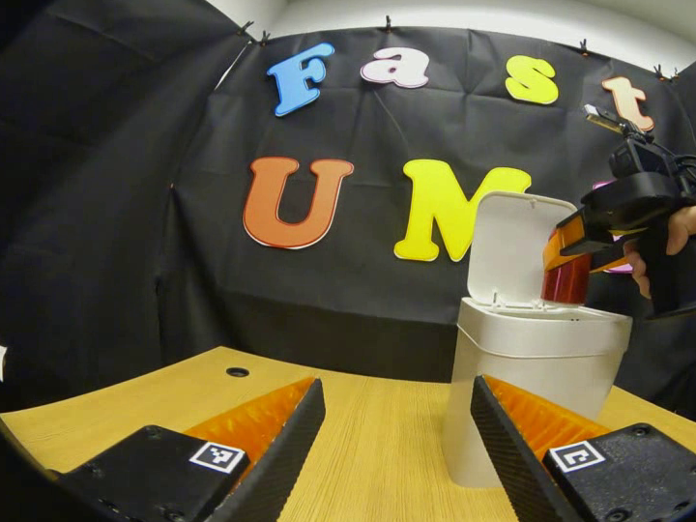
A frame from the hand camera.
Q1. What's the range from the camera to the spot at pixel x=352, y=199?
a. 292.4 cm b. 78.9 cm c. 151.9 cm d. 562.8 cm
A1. b

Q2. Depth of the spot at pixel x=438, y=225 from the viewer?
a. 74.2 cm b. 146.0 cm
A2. a

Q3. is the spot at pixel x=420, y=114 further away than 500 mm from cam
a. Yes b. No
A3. a

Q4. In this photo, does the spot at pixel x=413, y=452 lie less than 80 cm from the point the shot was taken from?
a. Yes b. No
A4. a

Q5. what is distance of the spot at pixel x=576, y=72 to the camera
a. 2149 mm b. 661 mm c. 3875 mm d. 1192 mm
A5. b

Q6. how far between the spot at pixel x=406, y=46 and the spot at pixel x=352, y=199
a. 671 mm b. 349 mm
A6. a

